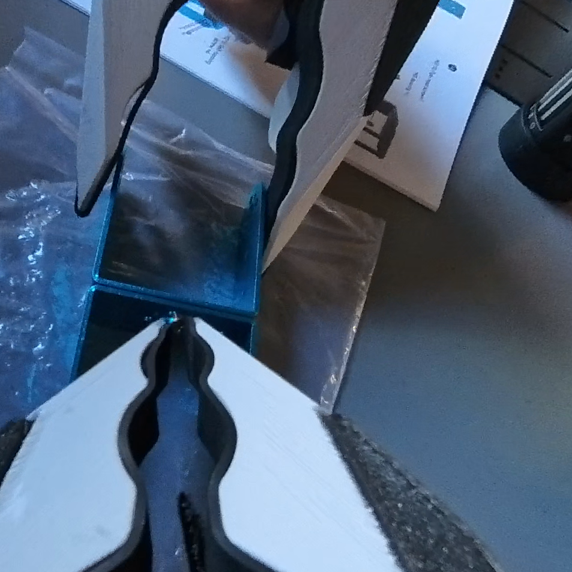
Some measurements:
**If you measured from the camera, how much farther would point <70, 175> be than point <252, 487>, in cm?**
About 11.6 centimeters

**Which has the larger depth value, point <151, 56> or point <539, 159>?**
Point <539, 159>

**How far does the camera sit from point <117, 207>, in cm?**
About 19.3 centimeters

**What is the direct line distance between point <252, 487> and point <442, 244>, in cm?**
About 20.0 centimeters

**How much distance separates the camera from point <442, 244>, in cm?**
About 25.4 centimeters

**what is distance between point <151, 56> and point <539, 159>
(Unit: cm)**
About 21.2 centimeters

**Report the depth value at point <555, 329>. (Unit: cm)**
About 25.5 centimeters

